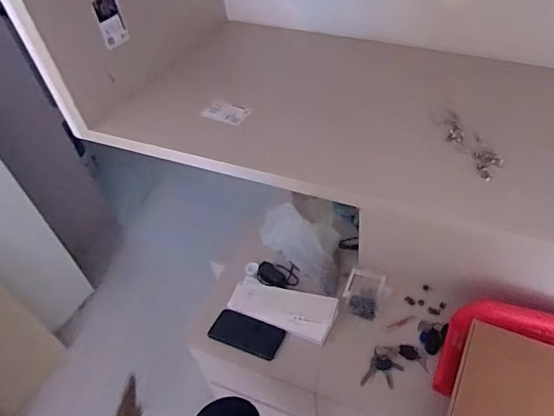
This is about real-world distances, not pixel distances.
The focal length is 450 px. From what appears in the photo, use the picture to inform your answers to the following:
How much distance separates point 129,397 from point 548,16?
144.4 centimetres

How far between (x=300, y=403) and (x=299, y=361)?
0.094 meters

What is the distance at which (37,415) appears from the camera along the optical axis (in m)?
1.993

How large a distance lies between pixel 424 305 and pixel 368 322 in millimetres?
136

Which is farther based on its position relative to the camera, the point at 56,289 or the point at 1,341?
the point at 56,289

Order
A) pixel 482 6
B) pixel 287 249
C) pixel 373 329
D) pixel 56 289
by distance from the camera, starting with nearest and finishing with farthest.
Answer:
pixel 482 6 → pixel 373 329 → pixel 287 249 → pixel 56 289

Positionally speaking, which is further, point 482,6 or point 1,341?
point 1,341

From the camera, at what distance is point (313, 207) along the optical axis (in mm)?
1181

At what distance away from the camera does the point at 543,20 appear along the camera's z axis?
2.168 ft

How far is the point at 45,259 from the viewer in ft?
6.877

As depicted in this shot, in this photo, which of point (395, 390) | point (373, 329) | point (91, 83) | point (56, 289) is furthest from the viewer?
point (56, 289)

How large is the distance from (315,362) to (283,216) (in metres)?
0.343

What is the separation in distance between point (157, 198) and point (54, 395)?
0.998 m

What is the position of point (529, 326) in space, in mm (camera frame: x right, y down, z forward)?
(529, 248, 879)

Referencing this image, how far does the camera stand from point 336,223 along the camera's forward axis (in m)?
1.195

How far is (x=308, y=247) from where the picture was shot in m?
1.078

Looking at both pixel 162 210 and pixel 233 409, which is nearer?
pixel 233 409

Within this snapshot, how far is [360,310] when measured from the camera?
101.5cm

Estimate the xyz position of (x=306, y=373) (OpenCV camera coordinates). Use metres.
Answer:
(0.071, 0.381, 1.033)

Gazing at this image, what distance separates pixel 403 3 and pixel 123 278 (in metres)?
2.039

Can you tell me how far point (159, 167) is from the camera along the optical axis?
2433mm

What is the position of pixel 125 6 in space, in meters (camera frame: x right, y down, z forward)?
(-0.191, -0.260, 0.633)

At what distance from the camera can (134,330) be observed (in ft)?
7.505
